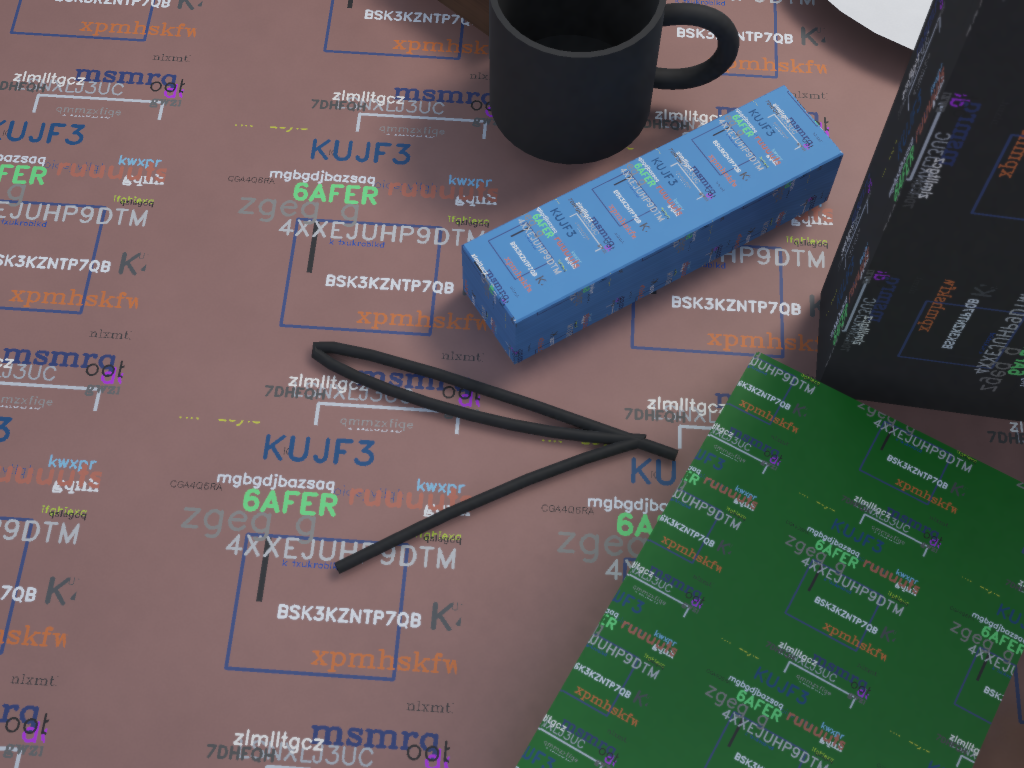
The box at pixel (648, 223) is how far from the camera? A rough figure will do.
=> 637 millimeters
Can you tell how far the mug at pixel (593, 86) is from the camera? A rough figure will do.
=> 647 millimeters
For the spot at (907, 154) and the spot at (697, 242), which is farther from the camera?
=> the spot at (697, 242)
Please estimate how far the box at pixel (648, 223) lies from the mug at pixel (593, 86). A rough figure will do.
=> 67 millimeters
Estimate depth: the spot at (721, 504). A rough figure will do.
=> 584 millimeters
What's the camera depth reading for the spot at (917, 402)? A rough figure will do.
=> 635 millimeters
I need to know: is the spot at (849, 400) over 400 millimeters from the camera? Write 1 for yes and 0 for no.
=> 1
